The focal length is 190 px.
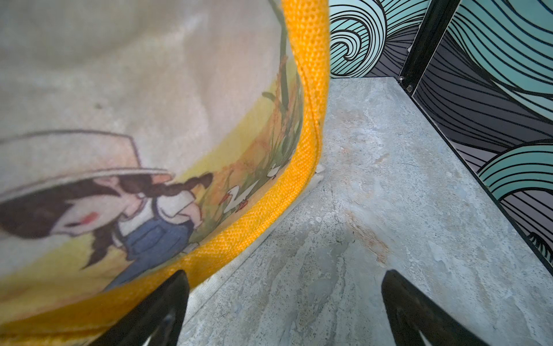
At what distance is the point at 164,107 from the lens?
0.063 meters

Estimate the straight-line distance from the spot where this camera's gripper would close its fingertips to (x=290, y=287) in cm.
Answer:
8.5

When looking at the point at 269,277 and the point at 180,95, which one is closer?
the point at 180,95

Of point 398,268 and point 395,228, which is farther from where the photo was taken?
point 395,228

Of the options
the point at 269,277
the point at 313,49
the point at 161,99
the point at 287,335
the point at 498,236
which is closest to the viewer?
the point at 161,99

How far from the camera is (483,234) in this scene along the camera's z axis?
204mm

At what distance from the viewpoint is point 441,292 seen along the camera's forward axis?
6.63 inches

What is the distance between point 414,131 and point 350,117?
0.097 metres

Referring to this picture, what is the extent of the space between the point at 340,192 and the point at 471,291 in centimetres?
13.6

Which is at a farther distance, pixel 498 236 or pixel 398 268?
pixel 498 236

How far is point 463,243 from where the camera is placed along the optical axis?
19.7 cm

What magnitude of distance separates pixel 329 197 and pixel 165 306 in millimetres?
181

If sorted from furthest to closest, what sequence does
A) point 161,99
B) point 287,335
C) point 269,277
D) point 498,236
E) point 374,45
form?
point 374,45 → point 498,236 → point 269,277 → point 287,335 → point 161,99

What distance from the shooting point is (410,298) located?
0.244 ft

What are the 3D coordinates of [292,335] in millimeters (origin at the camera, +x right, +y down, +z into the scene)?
(9, 116, 147)

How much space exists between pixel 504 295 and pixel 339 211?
0.151 meters

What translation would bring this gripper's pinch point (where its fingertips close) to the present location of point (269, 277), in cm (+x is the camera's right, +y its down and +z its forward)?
(-1.0, 3.7, 7.7)

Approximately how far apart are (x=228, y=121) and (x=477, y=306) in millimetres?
241

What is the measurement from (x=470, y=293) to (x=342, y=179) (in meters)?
0.145

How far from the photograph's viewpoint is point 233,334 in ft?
0.480

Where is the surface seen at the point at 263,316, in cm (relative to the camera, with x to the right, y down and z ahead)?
(-1.3, 10.8, 15.4)

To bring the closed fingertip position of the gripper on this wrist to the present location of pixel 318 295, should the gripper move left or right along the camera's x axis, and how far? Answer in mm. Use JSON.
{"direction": "right", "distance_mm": 32}

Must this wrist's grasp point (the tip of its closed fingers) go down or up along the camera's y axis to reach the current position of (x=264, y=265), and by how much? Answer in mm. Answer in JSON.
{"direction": "down", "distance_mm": 30}

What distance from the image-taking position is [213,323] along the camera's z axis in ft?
0.493

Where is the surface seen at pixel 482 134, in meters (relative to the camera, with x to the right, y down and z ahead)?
(0.318, -0.053, 0.305)

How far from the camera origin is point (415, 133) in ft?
0.978

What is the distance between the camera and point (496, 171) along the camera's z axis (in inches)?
11.37
